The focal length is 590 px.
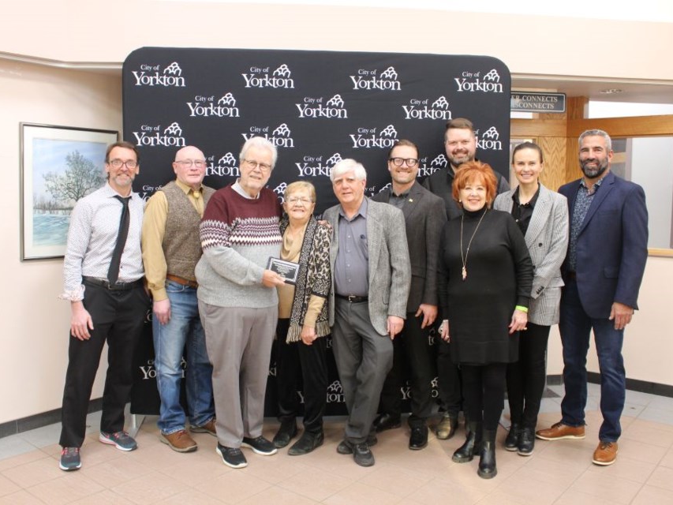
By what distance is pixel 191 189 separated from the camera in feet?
11.6

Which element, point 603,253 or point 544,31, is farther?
point 544,31

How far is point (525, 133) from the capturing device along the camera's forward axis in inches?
187

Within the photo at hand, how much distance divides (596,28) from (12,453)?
4.88 m

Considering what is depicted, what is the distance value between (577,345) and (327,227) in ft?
5.51

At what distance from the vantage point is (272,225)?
3.33 m

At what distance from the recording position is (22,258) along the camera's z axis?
380 centimetres

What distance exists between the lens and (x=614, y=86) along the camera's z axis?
4568 mm

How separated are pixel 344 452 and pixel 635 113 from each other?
380cm

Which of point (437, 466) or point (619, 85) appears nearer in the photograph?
point (437, 466)

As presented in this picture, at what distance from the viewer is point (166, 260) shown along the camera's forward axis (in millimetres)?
3486

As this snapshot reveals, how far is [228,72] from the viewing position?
387 cm

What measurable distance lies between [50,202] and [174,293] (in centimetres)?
118

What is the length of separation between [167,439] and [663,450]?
3037mm

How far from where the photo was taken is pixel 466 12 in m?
4.27

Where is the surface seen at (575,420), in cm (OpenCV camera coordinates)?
(150, 106, 372)

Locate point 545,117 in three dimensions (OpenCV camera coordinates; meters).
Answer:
(1.68, -1.08, 4.76)

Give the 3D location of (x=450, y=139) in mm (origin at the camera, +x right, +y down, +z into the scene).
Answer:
(718, -711, 3713)

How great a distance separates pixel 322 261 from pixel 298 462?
3.83 ft

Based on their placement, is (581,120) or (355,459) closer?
(355,459)

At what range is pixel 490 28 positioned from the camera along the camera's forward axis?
430 centimetres
